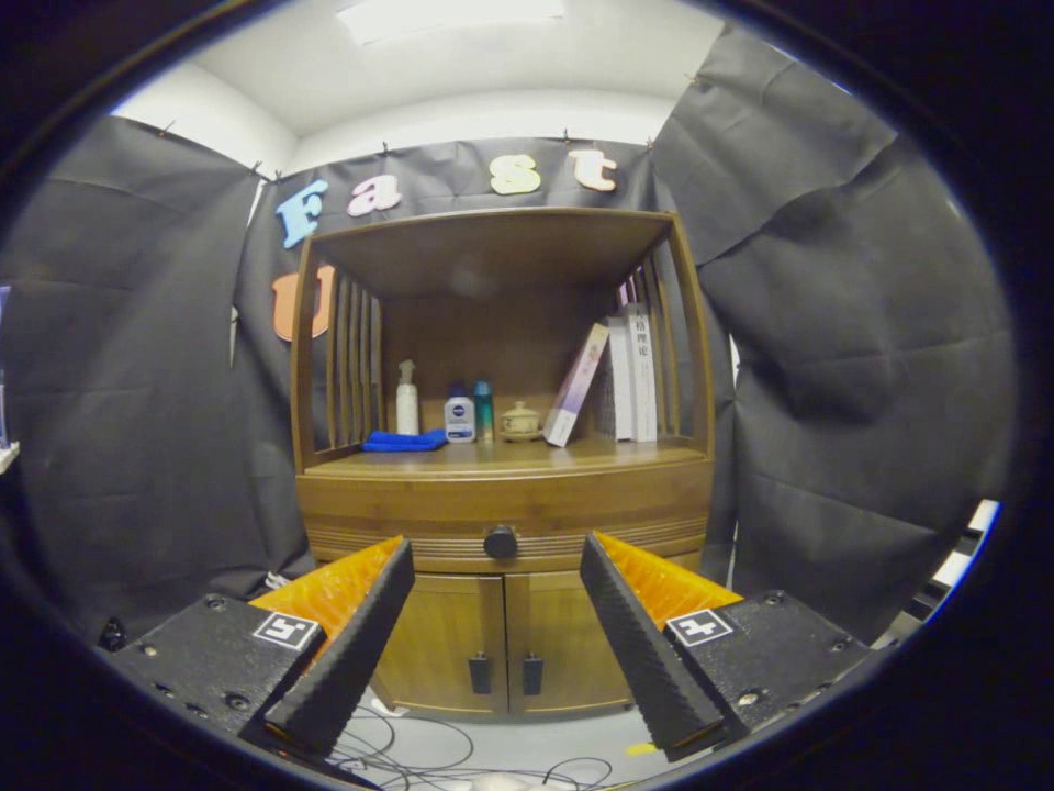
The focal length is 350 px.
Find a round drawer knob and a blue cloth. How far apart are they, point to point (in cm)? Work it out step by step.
Round drawer knob: pixel (501, 542), depth: about 35.5 cm
Blue cloth: pixel (383, 443), depth: about 61.7 cm
Offset in the image plane: about 22.9 cm
Depth offset = 61.7 - 35.5 = 26.2 cm
Distance = sqrt(offset in the image plane^2 + depth offset^2) = sqrt(22.9^2 + 26.2^2) = 34.8 cm
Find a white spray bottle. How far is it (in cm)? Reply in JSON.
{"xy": [407, 399], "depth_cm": 72.1}
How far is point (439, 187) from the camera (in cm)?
124.4
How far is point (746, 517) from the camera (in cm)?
79.7
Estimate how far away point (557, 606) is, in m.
0.380
